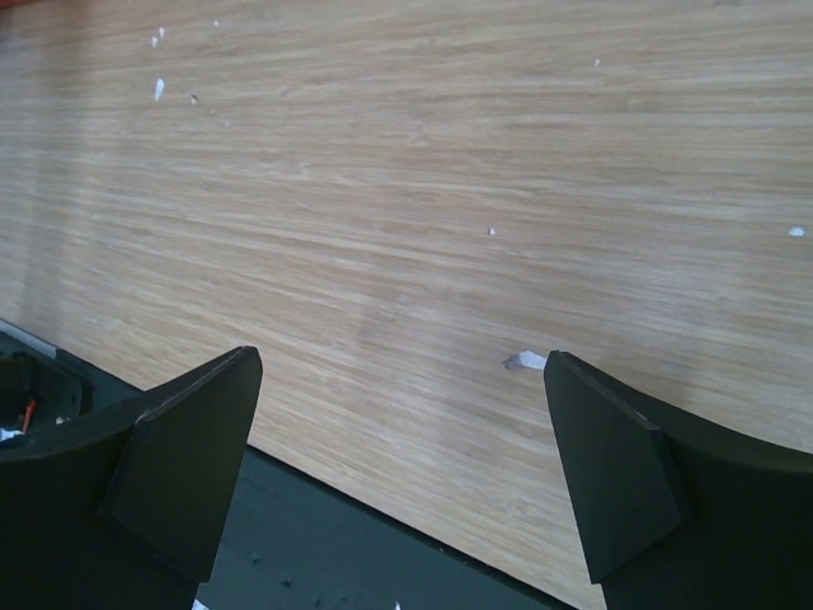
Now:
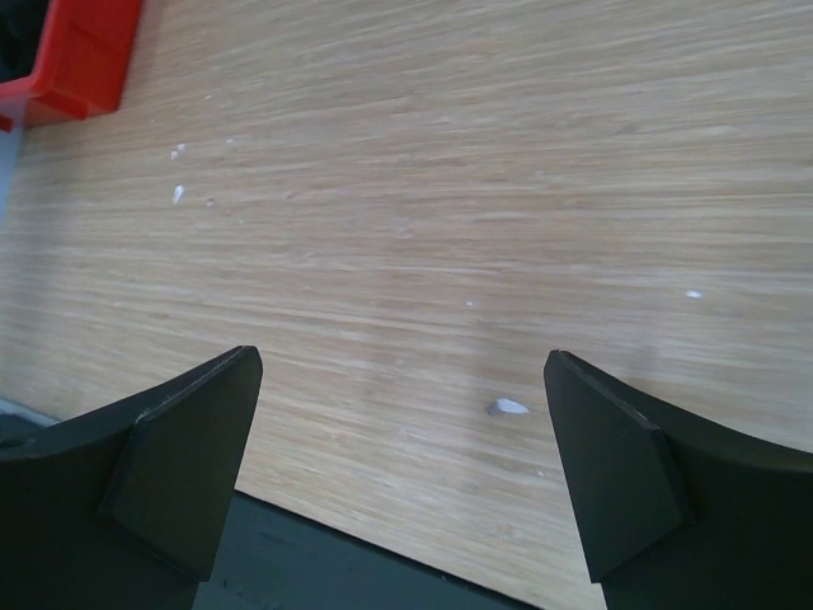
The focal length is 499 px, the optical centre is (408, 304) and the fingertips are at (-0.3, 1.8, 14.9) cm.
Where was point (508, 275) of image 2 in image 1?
[545, 197]
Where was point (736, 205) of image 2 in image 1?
out of view
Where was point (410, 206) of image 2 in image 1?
[427, 106]
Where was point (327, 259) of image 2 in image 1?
[324, 171]
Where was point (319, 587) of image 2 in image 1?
[304, 543]
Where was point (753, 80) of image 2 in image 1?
out of view
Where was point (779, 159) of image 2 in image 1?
out of view
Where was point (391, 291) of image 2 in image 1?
[398, 212]
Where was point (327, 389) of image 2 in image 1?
[318, 325]
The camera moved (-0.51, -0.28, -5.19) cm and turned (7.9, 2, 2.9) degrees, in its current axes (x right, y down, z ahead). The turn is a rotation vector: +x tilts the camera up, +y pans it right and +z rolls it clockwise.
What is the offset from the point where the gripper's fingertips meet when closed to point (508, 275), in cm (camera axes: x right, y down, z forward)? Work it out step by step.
Match in image 1: (545, 197)
Lens distortion: small
Corrected for the turn = (545, 197) rotated by (-7.9, -2, -2.9) degrees = (520, 262)
Shift in y = 262 - 275 = -13 px
Pixels from centre = 262 - 304 = -42 px
Depth = (focal length * move down - pixels from centre * move ahead) / shift = (499 * (-0.28) - (-42) * (-5.19)) / (-13) = (-139.72 - 217.98) / (-13) = -357.7 / (-13) = 27.5 cm
Right of the camera = (x - centre x) * depth / focal length = (508 - 408) * 27.5 / 499 = 5.5 cm
Down from the camera = (y - centre y) * depth / focal length = (275 - 304) * 27.5 / 499 = -1.6 cm
From the fingertips = (right, down, depth) - fingertips = (5.5, -1.6, 27.5) - (-0.3, 1.8, 14.9) = (5.8, -3.4, 12.6) cm
Is that point where the fingertips would close? no
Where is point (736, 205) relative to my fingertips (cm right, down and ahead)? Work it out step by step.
Match in image 1: out of view, so can't triangulate
Depth ≈ 22.5 cm
Right of the camera ≈ 15.0 cm
Down from the camera ≈ -4.5 cm
From the fingertips = (right, down, depth) - fingertips = (15.0, -4.5, 22.5) - (-0.3, 1.8, 14.9) = (15.3, -6.3, 7.6) cm
Is that point where the fingertips would close? no
